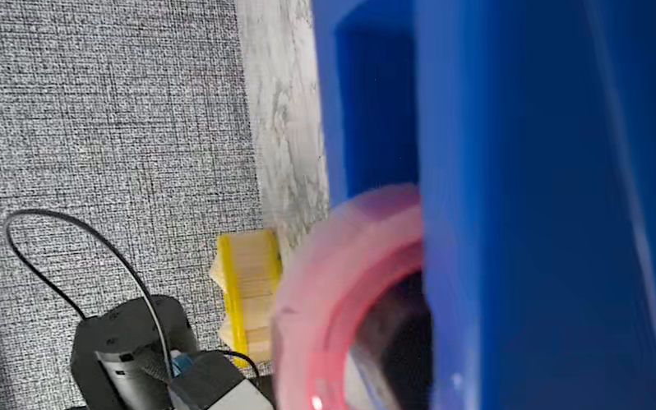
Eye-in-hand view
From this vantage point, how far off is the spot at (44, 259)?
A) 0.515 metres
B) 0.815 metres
B

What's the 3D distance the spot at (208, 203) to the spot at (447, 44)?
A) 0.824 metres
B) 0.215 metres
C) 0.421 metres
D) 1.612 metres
A

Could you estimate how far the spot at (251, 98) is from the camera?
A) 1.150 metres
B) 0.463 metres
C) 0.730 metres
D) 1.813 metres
C

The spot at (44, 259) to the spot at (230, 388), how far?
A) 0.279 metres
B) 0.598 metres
B

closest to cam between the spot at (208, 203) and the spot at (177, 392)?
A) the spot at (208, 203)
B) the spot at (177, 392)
B

